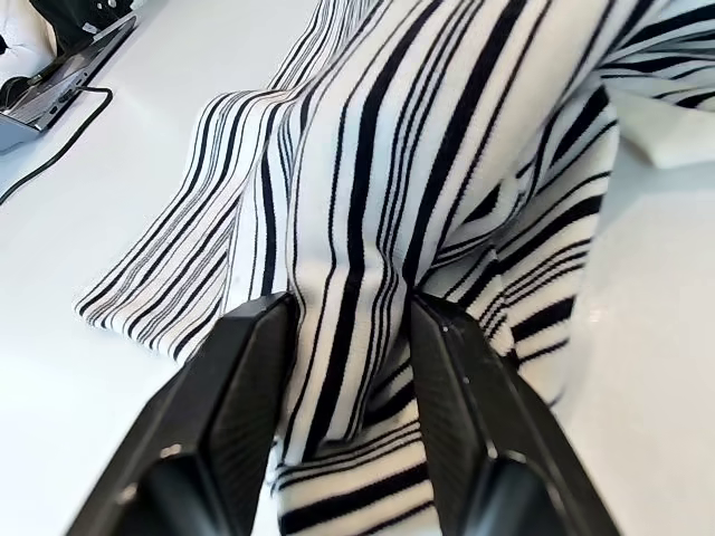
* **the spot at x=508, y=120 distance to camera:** 83 millimetres
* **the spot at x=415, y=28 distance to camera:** 84 millimetres
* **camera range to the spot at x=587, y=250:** 99 millimetres
